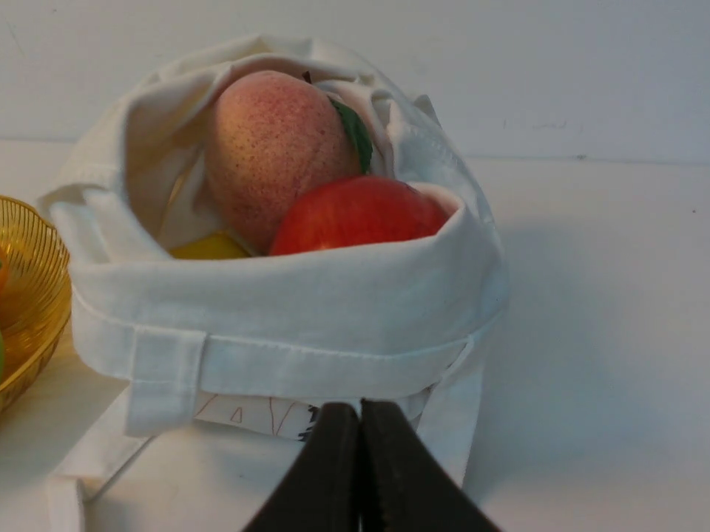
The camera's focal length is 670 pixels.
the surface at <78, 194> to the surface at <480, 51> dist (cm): 37
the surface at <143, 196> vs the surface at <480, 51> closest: surface at <143, 196>
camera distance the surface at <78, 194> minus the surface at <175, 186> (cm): -6
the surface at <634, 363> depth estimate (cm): 38
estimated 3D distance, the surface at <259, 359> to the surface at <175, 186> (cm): 11
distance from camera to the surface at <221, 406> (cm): 27
